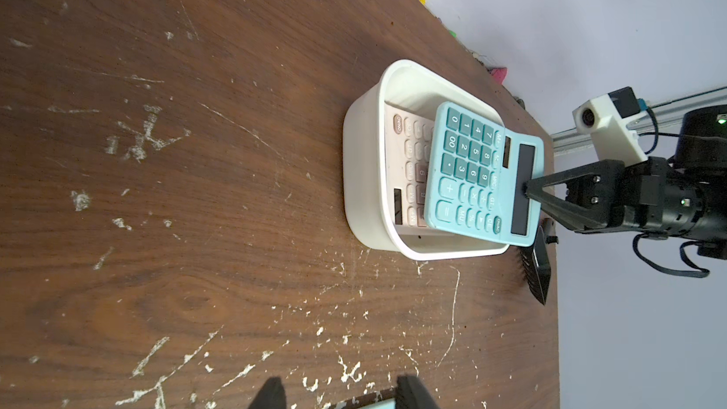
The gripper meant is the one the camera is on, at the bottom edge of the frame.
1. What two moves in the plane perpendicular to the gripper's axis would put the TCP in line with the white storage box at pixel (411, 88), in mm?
right by 72 / up by 69
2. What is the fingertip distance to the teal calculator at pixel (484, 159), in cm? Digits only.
28.4
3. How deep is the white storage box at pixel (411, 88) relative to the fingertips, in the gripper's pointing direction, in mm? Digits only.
249
